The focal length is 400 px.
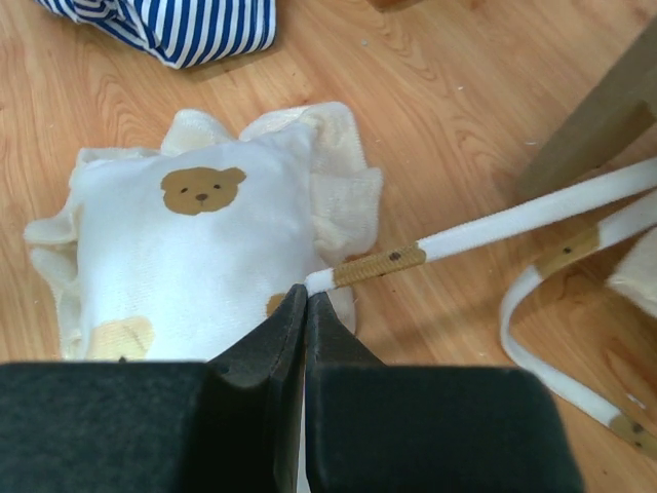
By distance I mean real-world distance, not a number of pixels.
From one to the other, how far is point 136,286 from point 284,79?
198 mm

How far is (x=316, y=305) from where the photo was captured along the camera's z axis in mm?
120

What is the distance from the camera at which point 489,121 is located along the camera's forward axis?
0.914 ft

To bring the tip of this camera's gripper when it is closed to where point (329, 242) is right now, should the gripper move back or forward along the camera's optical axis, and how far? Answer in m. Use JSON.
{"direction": "forward", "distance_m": 0.061}

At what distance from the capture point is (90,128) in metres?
0.281

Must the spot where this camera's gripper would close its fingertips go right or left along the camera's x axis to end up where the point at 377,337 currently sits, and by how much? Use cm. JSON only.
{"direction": "right", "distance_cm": 3.5}

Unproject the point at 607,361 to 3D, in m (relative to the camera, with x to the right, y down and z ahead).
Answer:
(0.153, 0.063, 0.214)

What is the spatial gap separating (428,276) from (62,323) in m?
0.209

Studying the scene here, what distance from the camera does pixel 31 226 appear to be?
0.722 ft

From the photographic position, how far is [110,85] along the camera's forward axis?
11.67 inches

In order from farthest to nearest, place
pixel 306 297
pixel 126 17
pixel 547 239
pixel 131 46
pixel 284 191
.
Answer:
pixel 131 46, pixel 126 17, pixel 547 239, pixel 284 191, pixel 306 297

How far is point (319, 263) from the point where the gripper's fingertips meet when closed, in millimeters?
55

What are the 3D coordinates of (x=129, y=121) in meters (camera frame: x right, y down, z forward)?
(-0.140, -0.087, 0.282)

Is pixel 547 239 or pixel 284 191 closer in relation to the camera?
pixel 284 191

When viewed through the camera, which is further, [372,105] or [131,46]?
[131,46]

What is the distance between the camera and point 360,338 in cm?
22.1

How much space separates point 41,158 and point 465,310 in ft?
0.964

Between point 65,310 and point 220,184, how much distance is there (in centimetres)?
11.8

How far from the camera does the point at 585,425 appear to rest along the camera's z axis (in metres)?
0.202

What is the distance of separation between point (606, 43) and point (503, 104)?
107 millimetres

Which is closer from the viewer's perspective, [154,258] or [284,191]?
[154,258]

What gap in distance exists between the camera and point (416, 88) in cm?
29.2

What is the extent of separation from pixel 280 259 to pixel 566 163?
14.4 centimetres

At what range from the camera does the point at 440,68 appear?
0.299 metres

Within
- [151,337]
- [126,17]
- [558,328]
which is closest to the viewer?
[151,337]

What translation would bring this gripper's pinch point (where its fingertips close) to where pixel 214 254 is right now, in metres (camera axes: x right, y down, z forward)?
(-0.041, -0.015, 0.021)

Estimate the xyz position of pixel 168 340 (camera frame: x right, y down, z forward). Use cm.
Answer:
(-6.1, 3.8, 15.5)
